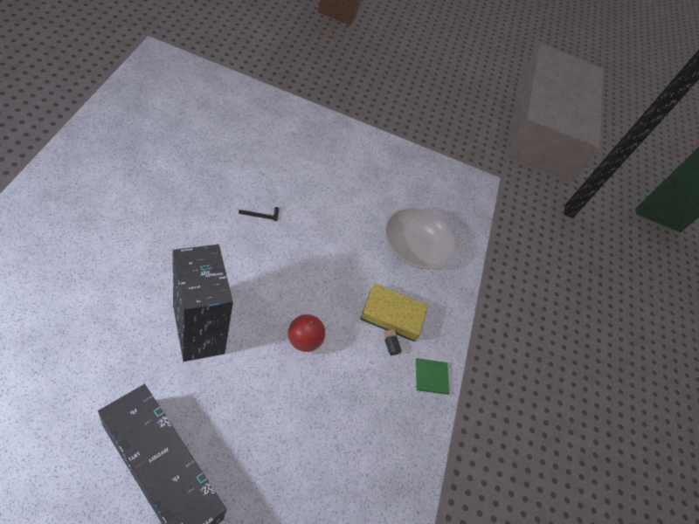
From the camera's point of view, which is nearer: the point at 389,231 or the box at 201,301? box at 201,301
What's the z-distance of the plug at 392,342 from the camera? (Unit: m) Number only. 0.963
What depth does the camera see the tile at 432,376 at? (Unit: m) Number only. 0.958
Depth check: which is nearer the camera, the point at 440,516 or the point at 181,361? point at 181,361
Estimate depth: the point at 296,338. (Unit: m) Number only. 0.896
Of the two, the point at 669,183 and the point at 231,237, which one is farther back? point at 669,183
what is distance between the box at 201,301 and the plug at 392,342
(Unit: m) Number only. 0.347
